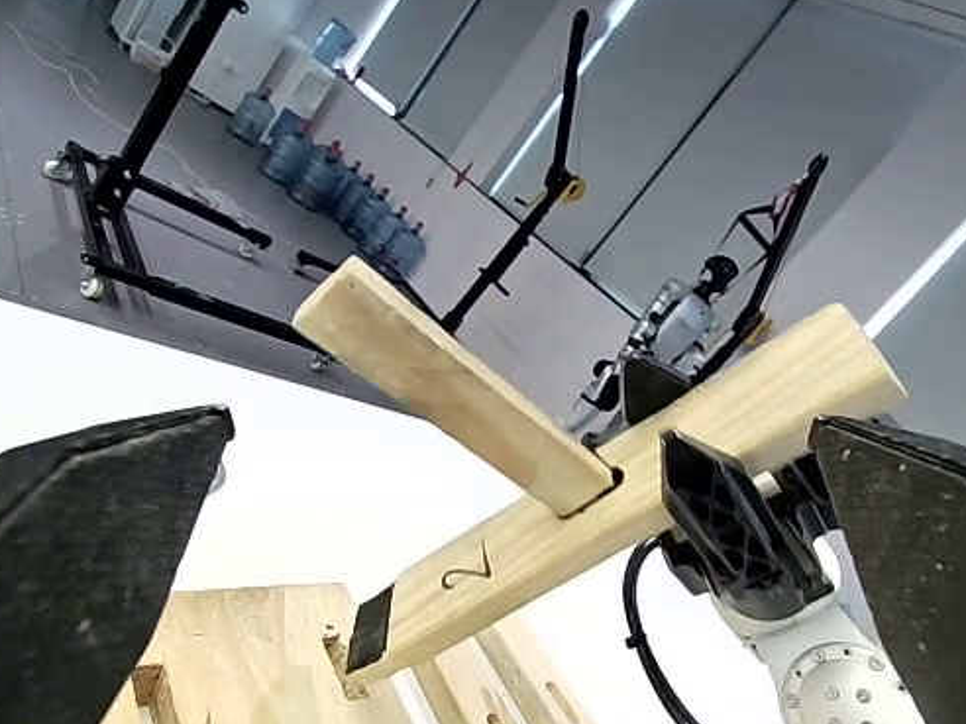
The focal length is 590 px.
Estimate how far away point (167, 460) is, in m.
0.079
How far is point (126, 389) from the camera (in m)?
0.389
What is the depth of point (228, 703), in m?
0.238
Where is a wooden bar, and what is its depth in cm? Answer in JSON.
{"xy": [354, 314], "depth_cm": 17.2}
